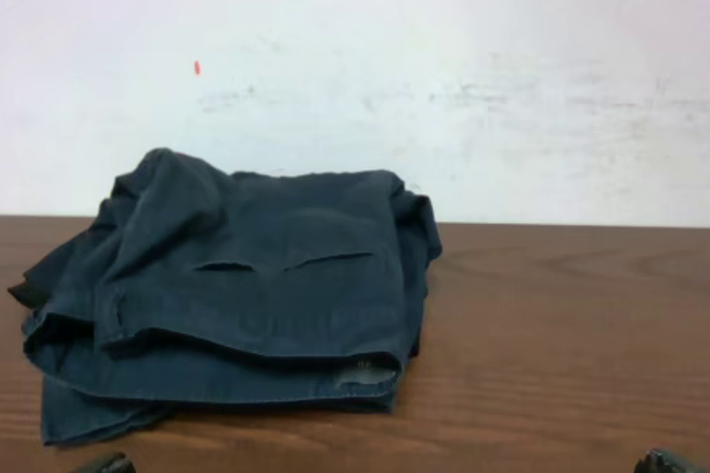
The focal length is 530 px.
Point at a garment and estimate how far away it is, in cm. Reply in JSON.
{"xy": [230, 297], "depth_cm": 30.7}
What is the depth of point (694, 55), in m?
0.54
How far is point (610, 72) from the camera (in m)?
0.55
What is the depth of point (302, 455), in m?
0.32
